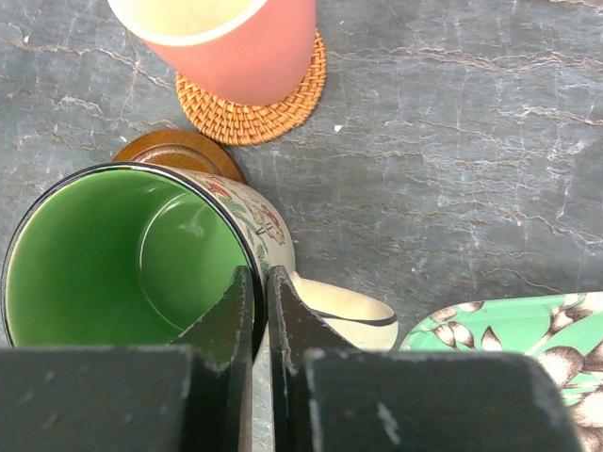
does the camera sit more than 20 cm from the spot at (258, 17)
no
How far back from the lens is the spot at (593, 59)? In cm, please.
That's 22.9 cm.
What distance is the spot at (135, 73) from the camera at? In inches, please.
Estimated at 10.9 in.
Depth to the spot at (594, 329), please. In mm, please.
Roughly 218 mm.
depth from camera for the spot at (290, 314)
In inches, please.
About 3.8 in.
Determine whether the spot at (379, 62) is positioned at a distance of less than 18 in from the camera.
yes
